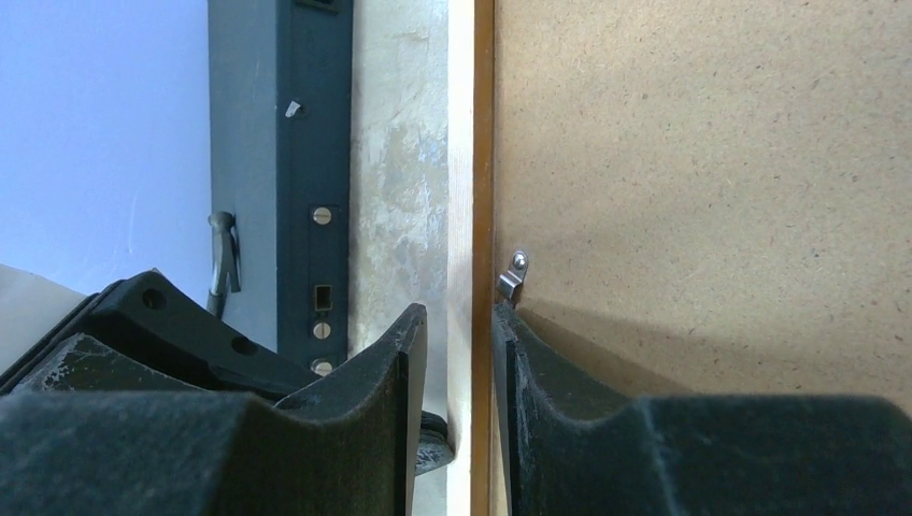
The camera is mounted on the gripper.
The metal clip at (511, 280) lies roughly 2 cm from the fingertips.
